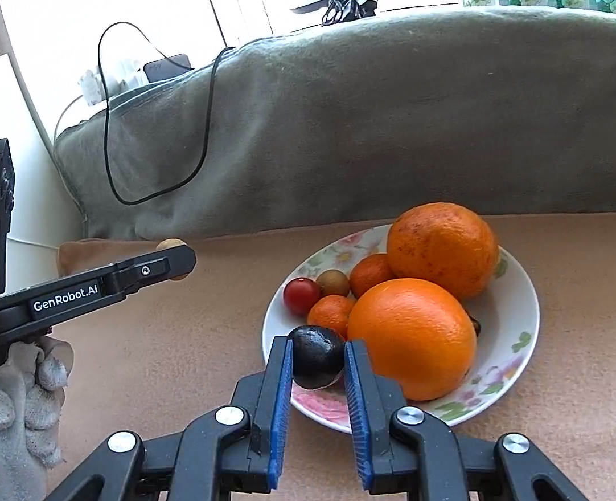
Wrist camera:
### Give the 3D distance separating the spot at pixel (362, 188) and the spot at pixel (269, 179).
Around 8.3cm, point to point.

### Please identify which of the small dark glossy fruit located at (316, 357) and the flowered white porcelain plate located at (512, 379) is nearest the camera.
The small dark glossy fruit, it seems.

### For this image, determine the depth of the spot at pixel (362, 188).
Roughly 29.9cm from the viewpoint.

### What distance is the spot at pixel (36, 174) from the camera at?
About 42.1cm from the camera.

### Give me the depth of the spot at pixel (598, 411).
The camera is 13.1cm from the spot at pixel (598, 411).

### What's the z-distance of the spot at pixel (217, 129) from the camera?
About 30.9cm from the camera.

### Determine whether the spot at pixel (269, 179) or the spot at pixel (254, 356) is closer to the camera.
The spot at pixel (254, 356) is closer to the camera.

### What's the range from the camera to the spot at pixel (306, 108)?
Looks like 25.9cm.

